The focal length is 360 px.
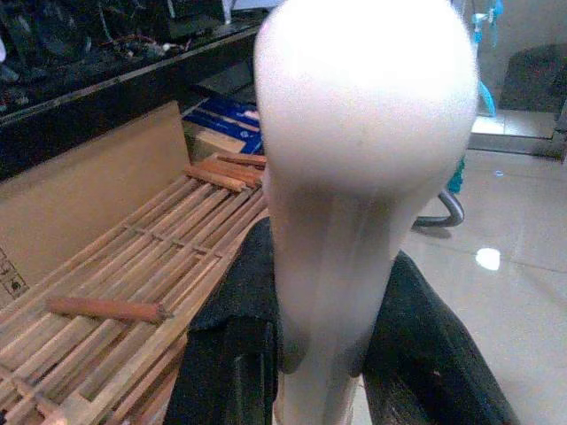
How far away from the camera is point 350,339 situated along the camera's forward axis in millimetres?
66

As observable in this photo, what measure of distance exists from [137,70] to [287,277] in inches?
30.49

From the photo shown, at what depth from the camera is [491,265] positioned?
112.1cm

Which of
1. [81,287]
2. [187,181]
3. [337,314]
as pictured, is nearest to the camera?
[337,314]

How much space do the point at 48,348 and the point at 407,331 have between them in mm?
566

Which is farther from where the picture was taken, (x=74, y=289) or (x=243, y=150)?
(x=243, y=150)

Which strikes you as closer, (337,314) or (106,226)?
(337,314)

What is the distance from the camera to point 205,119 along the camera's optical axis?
1.032 metres

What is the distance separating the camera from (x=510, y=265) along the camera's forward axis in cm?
111.0

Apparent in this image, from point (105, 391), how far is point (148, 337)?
7.9cm

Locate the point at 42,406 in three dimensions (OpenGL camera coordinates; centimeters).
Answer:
(-28.5, -22.7, -41.8)

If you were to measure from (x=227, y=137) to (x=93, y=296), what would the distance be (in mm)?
555

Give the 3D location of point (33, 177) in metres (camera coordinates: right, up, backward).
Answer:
(-0.426, 0.059, -0.599)

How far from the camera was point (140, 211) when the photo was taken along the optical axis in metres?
0.744

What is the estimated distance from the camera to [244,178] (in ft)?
2.537

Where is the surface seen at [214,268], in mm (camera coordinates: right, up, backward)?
(-114, -89, -569)

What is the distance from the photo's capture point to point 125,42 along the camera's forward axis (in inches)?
31.34

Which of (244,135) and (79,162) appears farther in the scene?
(244,135)

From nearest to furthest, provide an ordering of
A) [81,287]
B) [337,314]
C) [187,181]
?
[337,314], [81,287], [187,181]

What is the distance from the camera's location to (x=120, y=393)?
1.346 ft

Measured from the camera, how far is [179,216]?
0.715 metres

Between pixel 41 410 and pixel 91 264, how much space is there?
264mm

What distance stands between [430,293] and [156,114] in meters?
0.833
